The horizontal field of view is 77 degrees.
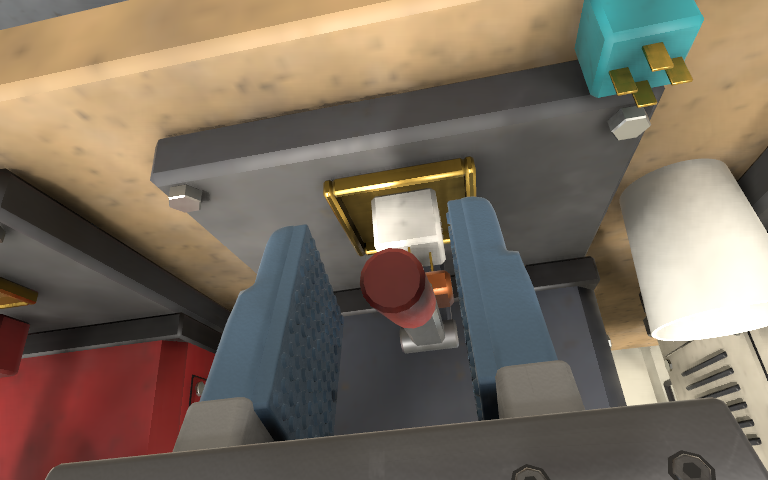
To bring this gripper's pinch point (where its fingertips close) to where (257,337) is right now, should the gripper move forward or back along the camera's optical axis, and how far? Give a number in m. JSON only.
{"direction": "back", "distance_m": 0.038}

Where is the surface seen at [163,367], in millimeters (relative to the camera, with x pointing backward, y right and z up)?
(-317, -145, -84)

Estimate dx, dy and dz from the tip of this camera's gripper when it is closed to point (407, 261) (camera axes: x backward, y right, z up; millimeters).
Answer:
(2, 5, 1)

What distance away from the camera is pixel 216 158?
0.190m

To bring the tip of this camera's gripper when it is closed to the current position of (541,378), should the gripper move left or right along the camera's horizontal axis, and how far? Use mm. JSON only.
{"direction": "right", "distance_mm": 22}

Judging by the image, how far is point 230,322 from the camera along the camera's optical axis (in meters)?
0.098

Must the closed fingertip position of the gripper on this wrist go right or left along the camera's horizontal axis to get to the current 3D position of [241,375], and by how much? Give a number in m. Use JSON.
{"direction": "left", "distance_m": 0.027}

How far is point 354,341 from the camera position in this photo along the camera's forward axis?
29.8 centimetres

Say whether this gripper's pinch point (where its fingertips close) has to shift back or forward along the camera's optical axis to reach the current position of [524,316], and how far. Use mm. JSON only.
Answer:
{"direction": "back", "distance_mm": 47}

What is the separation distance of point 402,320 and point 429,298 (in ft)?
0.034

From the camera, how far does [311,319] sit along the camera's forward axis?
11.0cm

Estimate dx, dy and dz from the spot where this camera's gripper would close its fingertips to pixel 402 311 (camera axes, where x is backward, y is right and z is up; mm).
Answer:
(4, 3, -12)

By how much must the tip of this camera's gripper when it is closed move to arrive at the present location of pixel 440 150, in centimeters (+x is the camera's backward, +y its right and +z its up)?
(-5.6, 2.0, 4.2)

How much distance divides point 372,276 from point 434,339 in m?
0.106

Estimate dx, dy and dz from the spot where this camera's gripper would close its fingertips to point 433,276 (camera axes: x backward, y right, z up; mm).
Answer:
(-61, 18, -7)

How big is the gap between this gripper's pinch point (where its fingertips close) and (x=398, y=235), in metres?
0.067

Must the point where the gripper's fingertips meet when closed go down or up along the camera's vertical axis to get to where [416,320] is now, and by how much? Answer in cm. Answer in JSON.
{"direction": "down", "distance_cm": 1.8}

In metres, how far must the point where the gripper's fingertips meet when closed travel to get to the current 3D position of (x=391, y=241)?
0.066

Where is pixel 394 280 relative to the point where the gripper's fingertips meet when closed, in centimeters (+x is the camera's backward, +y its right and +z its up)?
(0.3, 0.1, -0.4)
